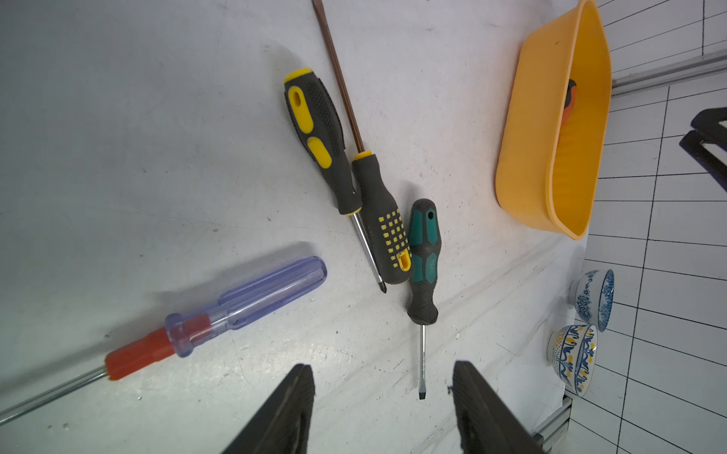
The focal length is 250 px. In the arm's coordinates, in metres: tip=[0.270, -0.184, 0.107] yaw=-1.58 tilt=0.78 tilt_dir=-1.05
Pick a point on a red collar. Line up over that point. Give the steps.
Red collar: at (142, 354)
Going straight down, the gripper lands at: (292, 306)
Error right in the picture ≈ -0.067 m
Error up in the picture ≈ -0.004 m
Picture right, in the arm's axes = (cos(yaw), sin(yaw)) = (cos(-1.58), sin(-1.58)) = (-0.009, -1.000)
Picture up, in the arm's axes = (-sin(yaw), cos(yaw)) = (1.000, -0.009)
Move = error right · picture right + error up · picture up = -0.067 · (-0.009, -1.000) + (-0.004) · (1.000, -0.009) = (-0.003, 0.067) m
Goal = tip + move = (0.270, -0.184) + (-0.003, 0.067) = (0.267, -0.117) m
Distance to move = √((-0.003)² + 0.067²) = 0.067 m
Already lined up (within 0.02 m)? 0.067 ≥ 0.02, so no
